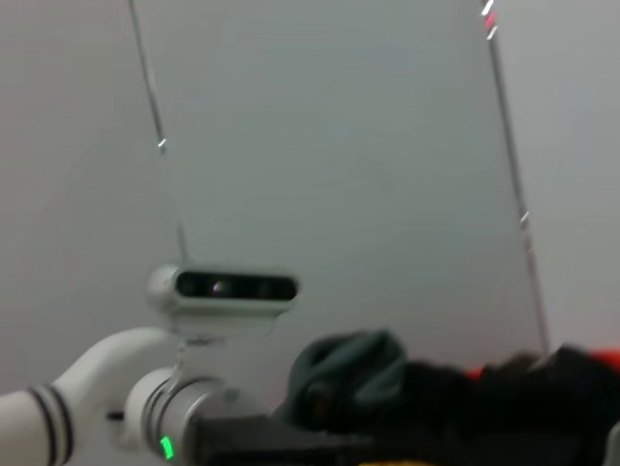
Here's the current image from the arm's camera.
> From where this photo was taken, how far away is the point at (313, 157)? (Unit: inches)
About 34.4 inches.
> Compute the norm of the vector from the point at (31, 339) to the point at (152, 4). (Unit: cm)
About 36.4 centimeters.
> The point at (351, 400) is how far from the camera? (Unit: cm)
About 67.5 centimeters.
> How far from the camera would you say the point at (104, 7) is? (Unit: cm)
About 82.7 centimeters.
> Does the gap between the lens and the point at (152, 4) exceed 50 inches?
Nope.
